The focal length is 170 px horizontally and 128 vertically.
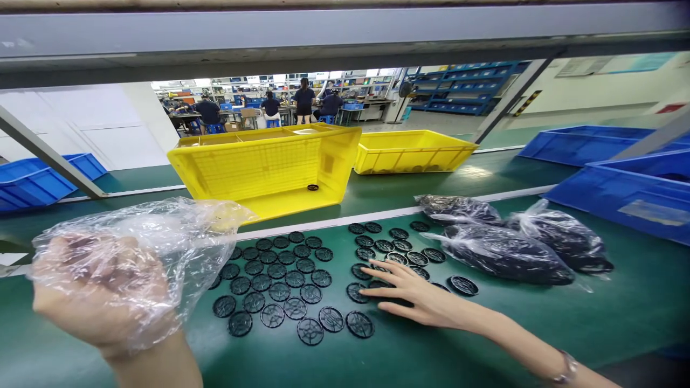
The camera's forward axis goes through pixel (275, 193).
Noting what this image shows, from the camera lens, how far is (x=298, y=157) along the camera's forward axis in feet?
2.020

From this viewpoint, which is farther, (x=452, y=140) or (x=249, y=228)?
(x=452, y=140)

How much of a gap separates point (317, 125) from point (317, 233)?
0.442 meters

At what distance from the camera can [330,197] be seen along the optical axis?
645 mm

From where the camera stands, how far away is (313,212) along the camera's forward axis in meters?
0.613

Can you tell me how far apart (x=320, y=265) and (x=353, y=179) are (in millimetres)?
575

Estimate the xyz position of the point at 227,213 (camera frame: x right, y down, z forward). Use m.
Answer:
(-0.101, 0.056, 0.360)

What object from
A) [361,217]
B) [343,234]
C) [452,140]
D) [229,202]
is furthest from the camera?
[452,140]

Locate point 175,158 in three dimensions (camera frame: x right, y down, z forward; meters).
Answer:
(-0.210, -0.099, 0.358)

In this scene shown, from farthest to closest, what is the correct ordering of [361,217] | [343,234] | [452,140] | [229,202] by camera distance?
[452,140], [361,217], [343,234], [229,202]

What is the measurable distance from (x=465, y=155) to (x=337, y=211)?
2.340 feet

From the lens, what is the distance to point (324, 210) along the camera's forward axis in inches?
24.47

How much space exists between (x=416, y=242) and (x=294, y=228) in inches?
13.37

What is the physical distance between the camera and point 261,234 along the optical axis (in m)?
0.508

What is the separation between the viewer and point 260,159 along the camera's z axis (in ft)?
1.907

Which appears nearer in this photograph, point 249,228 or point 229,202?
point 229,202

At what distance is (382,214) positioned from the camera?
577 millimetres

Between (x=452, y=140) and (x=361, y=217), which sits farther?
(x=452, y=140)

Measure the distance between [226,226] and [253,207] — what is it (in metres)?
0.396

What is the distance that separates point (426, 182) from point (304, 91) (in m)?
3.713

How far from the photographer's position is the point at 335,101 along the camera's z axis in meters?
3.753

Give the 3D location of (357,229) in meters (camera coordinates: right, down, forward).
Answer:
(0.248, 0.142, 0.513)

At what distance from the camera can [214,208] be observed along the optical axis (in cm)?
34.1
